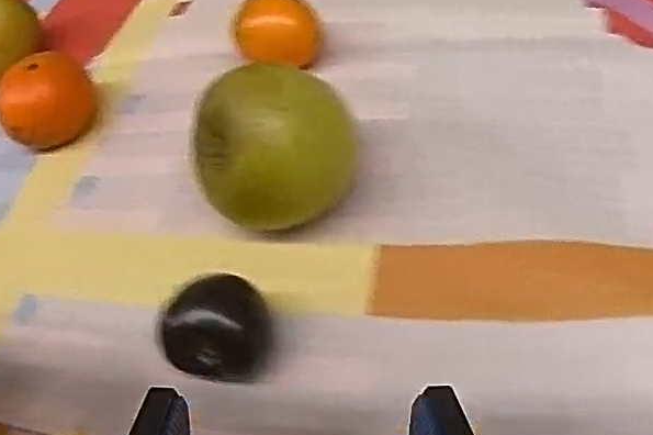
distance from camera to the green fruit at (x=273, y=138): 0.177 m
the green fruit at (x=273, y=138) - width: 0.047 m
